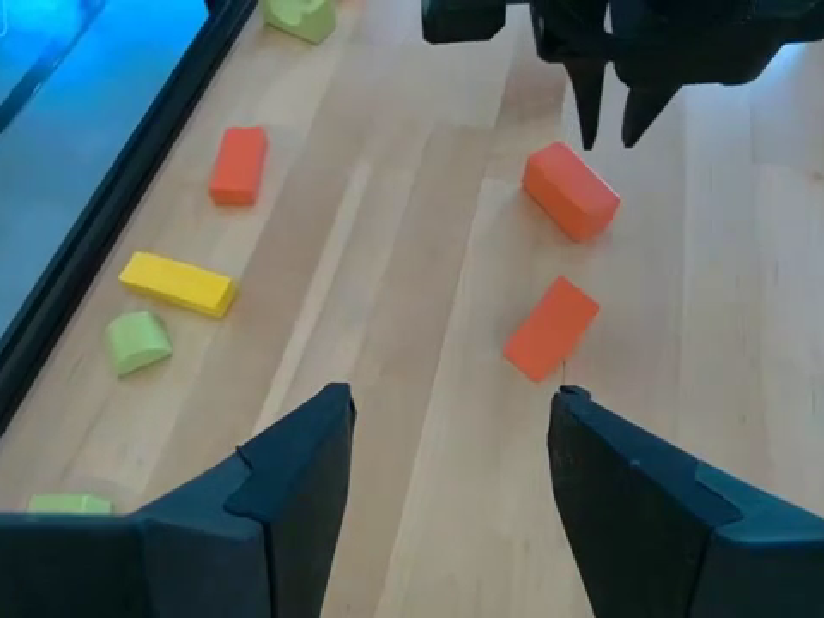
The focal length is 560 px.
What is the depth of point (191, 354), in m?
0.346
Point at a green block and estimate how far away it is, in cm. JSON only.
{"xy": [139, 345], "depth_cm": 33.5}
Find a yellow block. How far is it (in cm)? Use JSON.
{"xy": [162, 277], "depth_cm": 35.9}
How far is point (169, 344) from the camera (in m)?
0.347
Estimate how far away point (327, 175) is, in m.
0.412
